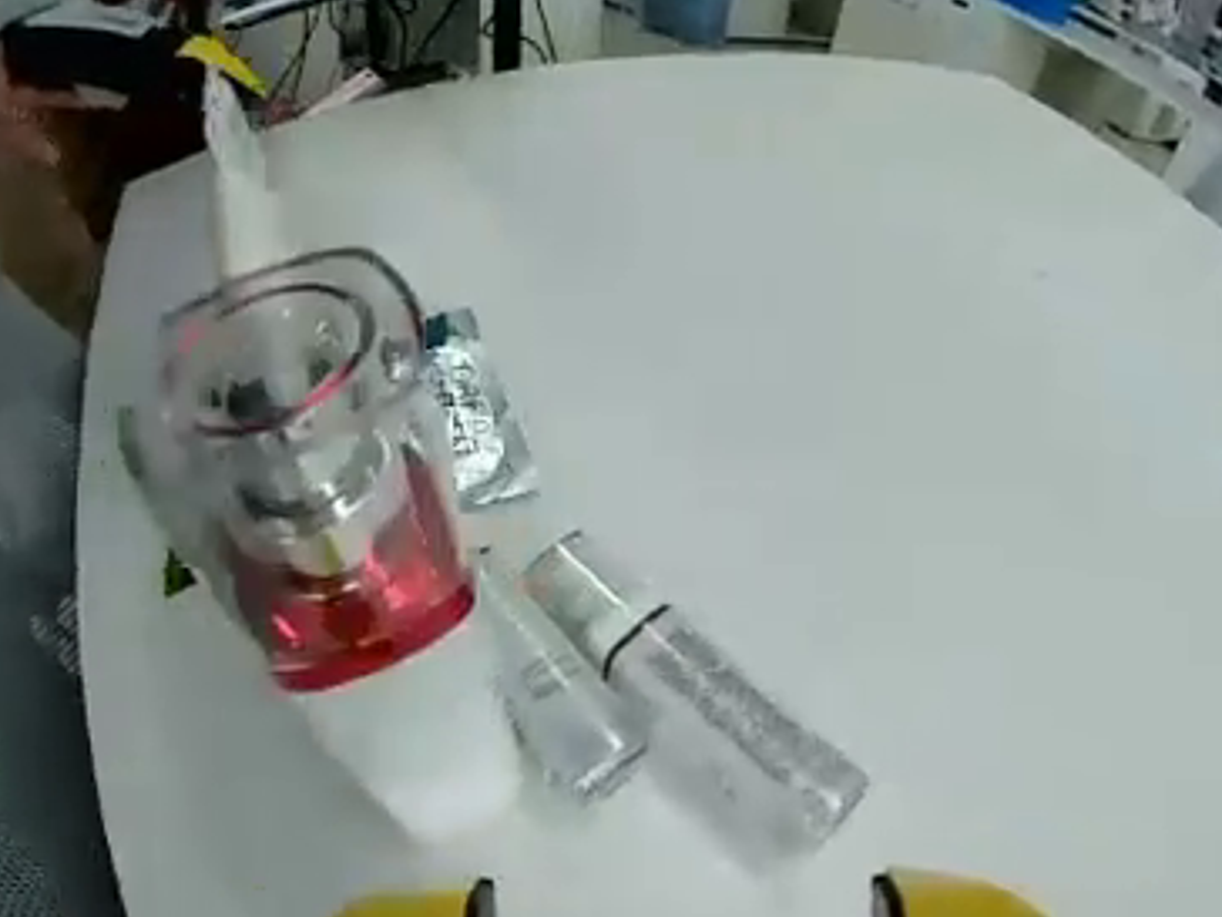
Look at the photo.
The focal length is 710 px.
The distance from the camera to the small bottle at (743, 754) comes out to 7.7 inches.
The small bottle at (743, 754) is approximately 1.2 inches in width.
